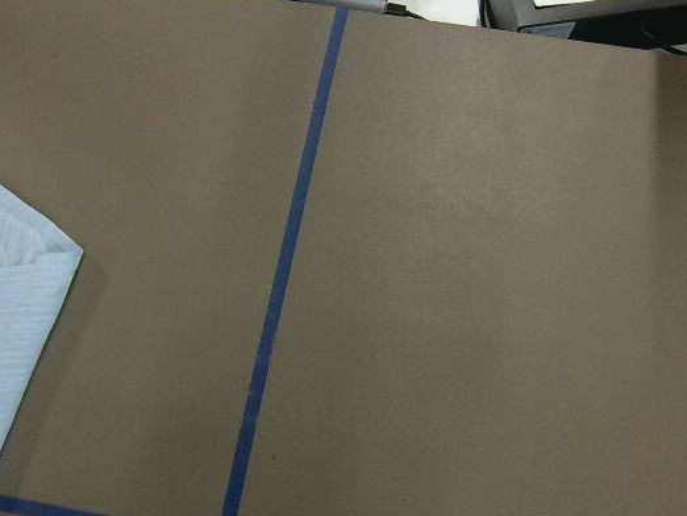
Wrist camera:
What's the z-distance of the spot at pixel (x=445, y=375) from the camera? Measure in centimeters. Number only.
=> 41.2
how far is it the spot at pixel (x=70, y=278) to the spot at pixel (x=150, y=88)
Measure in centimeters. Number only.
=> 15.8
Could you estimate how far the spot at pixel (x=70, y=278) is from the camera? Measure in centimeters. Number only.
=> 42.9
In this picture, how far from the camera is the spot at pixel (x=408, y=286)? Measure in centimeters. Number only.
=> 42.8
